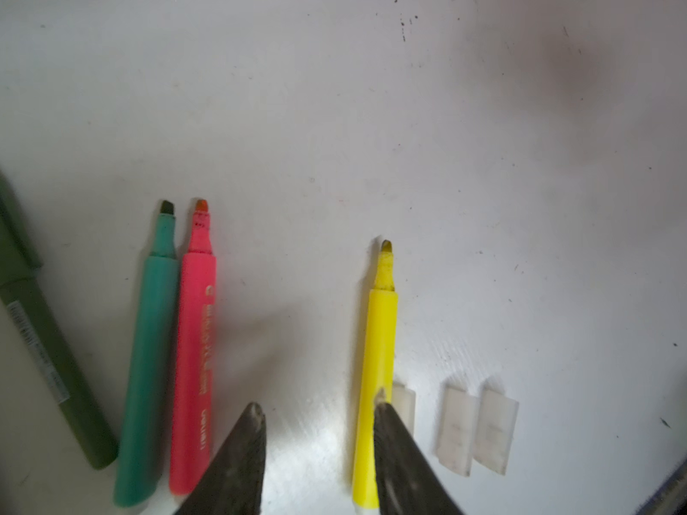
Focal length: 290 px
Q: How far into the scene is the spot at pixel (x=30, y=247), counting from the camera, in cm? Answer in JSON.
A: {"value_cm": 11.3}
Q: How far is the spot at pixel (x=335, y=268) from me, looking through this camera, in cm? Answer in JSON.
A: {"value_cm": 15.5}
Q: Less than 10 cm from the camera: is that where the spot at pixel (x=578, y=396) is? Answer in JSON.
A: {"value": false}
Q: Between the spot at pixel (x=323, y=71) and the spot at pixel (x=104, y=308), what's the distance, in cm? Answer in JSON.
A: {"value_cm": 16.5}
